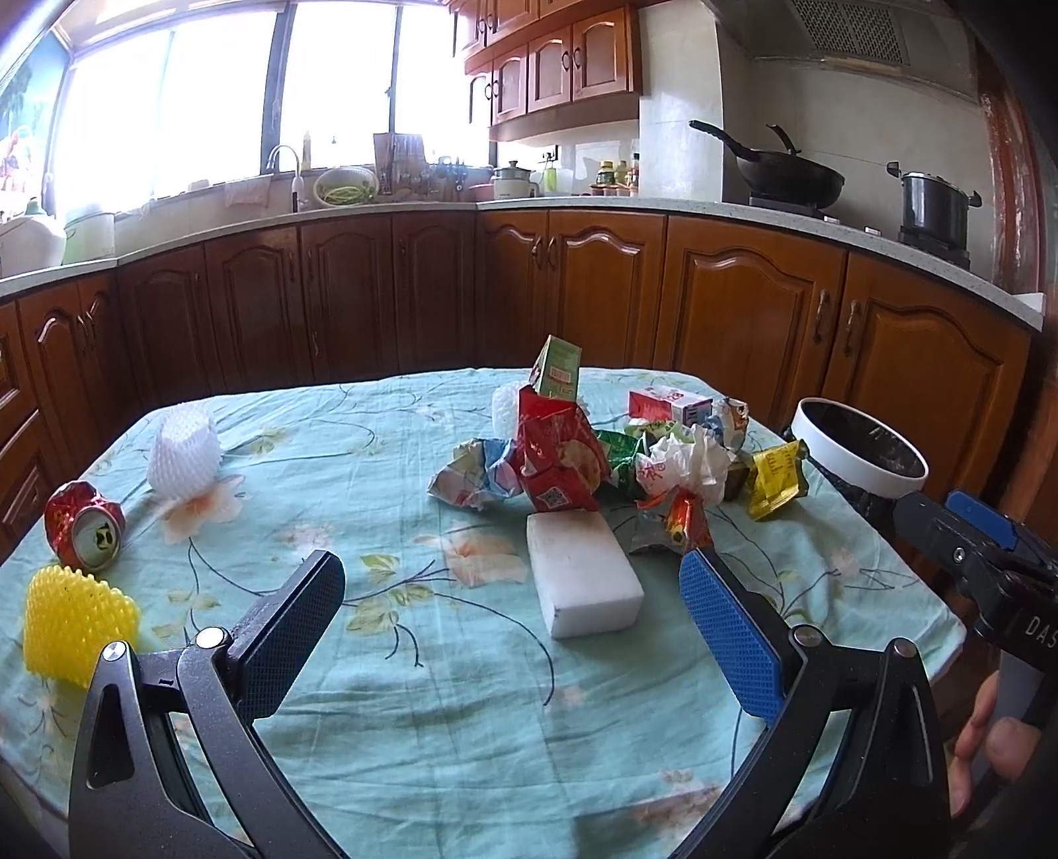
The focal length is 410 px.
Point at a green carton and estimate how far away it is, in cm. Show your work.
Position in the image: (556, 366)
Endpoints: (535, 361), (578, 378)
Apparent span = sqrt((578 - 535)**2 + (378 - 361)**2) = 46 px
True span ~ 3.9 cm
Depth = focal length * true span / apparent span = 410 * 3.9 / 46 = 34.8 cm
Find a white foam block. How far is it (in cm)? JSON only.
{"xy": [582, 571], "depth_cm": 20.6}
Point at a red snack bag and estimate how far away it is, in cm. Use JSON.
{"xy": [559, 455], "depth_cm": 26.0}
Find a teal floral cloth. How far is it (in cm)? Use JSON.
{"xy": [397, 661], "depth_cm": 17.9}
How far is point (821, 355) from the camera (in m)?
0.634
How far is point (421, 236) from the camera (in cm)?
141.4
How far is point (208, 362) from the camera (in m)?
1.137
